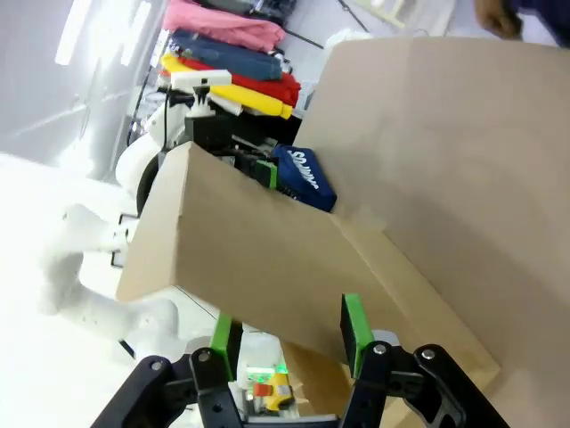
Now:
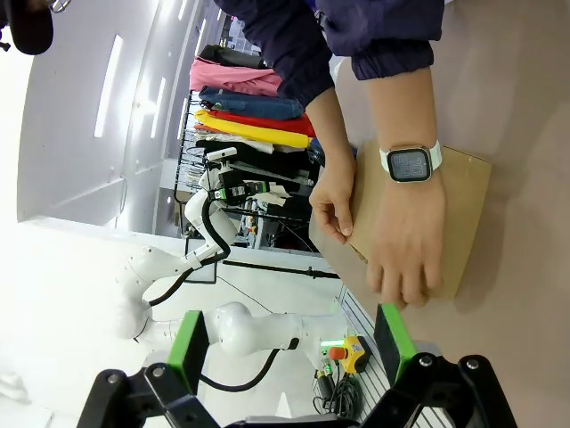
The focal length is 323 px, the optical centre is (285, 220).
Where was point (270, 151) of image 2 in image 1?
[237, 112]
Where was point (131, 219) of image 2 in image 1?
[90, 147]
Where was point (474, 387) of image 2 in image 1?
on the gripper
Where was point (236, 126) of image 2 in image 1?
hidden
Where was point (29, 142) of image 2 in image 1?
out of view
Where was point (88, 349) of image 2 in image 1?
[21, 307]
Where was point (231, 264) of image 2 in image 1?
hidden
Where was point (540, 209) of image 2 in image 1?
out of view
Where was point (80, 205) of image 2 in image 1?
[35, 135]
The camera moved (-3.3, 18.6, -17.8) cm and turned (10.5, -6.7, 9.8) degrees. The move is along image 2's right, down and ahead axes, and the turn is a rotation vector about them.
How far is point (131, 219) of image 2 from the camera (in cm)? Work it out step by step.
Match in image 1: (90, 147)
Lens distortion: too large to triangulate
Depth ≈ 462.6 cm
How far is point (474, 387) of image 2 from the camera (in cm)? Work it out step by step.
Match in image 1: it moves with the camera, so can't triangulate
Depth ≈ 7.8 cm
